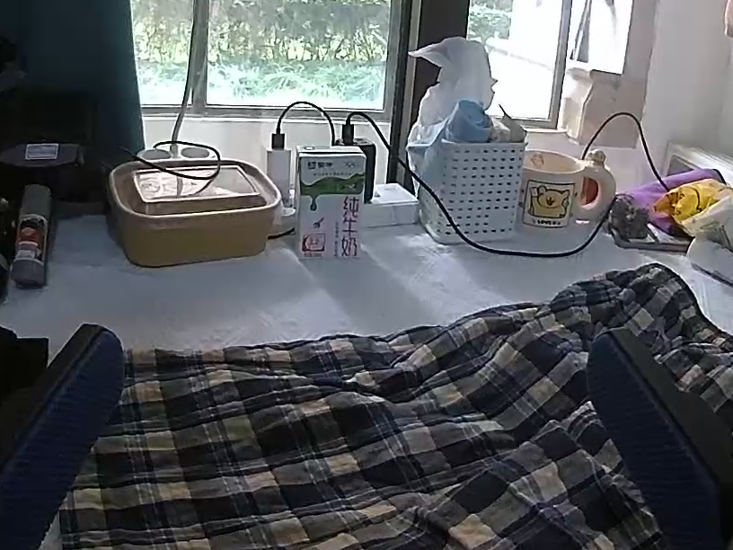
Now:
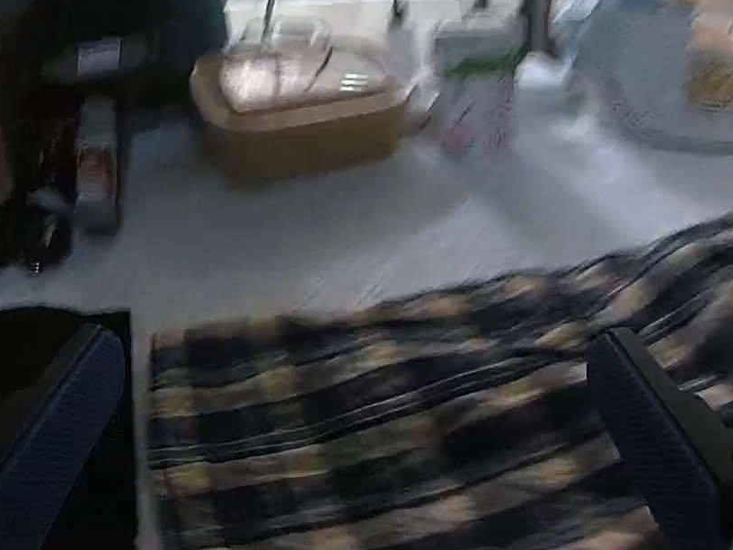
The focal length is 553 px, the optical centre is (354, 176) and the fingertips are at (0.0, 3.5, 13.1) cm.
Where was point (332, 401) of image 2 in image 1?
[184, 405]
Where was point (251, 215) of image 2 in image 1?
[145, 288]
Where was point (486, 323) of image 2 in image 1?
[306, 368]
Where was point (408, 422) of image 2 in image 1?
[234, 421]
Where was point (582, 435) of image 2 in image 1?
[363, 441]
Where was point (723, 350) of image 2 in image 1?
[498, 395]
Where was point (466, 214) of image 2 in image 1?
[311, 300]
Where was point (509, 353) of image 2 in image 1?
[313, 382]
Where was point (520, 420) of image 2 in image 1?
[314, 426]
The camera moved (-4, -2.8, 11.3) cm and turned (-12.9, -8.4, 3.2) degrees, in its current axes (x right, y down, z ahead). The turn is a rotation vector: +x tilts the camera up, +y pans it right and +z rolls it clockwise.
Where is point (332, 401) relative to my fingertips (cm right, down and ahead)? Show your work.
Match in image 1: (184, 405)
Lens distortion: too large to triangulate
Depth ≈ 22.9 cm
Right of the camera ≈ -1.0 cm
Down from the camera ≈ 9.9 cm
Offset = (right, down, depth) − fingertips = (-1.0, 9.9, 22.9) − (0.0, 3.5, 13.1) = (-1.0, 6.4, 9.8) cm
Between the fingers? no
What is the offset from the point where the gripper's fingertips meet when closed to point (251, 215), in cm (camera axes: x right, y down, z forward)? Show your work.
Match in image 1: (145, 288)
Lens distortion: too large to triangulate
Depth ≈ 36.8 cm
Right of the camera = (x − centre x) × depth / focal length = (251 − 354) × 36.8 / 553 = -6.9 cm
Down from the camera = (y − centre y) × depth / focal length = (215 − 176) × 36.8 / 553 = 2.6 cm
Offset = (right, down, depth) − fingertips = (-6.9, 2.6, 36.8) − (0.0, 3.5, 13.1) = (-6.9, -0.9, 23.7) cm
Between the fingers? no
